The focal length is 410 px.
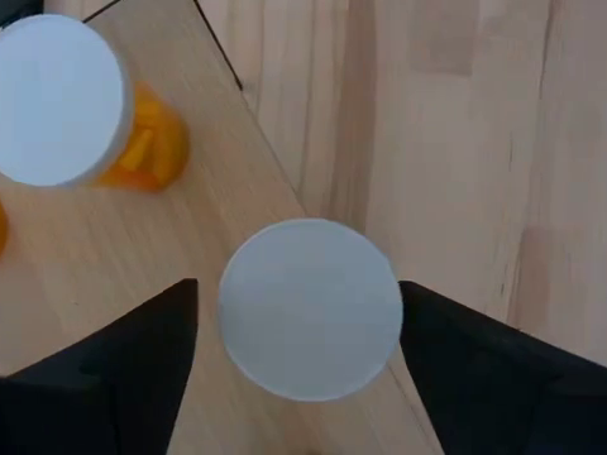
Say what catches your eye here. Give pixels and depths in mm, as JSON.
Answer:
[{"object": "shelf", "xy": [113, 291], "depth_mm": 167}]

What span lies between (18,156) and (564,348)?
348 mm

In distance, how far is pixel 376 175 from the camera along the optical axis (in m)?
0.310

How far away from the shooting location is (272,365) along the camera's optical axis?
0.095 metres

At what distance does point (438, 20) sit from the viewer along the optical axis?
30.7 centimetres

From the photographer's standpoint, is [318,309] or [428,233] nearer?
[318,309]

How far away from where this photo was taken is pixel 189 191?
166 millimetres

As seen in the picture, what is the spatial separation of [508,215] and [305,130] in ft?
0.523

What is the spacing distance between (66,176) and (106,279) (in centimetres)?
7.9

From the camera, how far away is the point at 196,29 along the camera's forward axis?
16.5 cm

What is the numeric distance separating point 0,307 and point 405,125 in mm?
274

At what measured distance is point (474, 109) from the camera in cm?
30.7

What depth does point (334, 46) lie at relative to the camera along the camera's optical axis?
12.19 inches

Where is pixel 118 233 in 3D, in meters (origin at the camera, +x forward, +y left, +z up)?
(0.167, 0.079, -0.002)

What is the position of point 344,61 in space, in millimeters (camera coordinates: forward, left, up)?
(309, -30, 124)

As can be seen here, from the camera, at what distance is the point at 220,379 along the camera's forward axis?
0.166 metres

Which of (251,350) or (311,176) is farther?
(311,176)

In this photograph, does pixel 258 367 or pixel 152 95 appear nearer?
pixel 258 367
